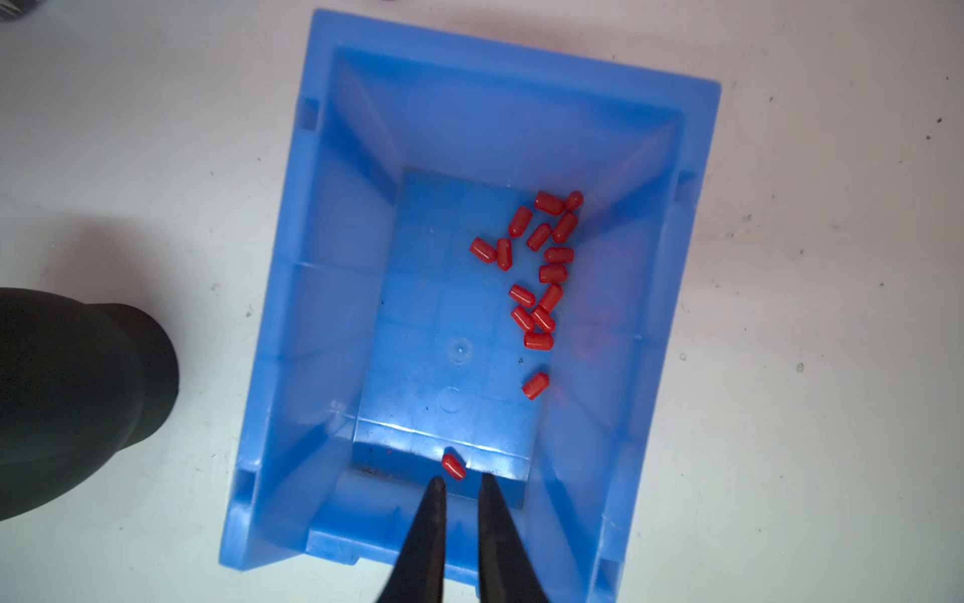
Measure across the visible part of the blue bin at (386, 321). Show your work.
Real size: about 16.4 cm
Opposite edges: (268, 287), (663, 359)
Size in the image = sqrt((663 - 268)^2 + (359 - 287)^2) = 402 px
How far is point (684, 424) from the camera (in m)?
0.236
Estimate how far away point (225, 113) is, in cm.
24.7
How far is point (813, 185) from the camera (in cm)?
23.1
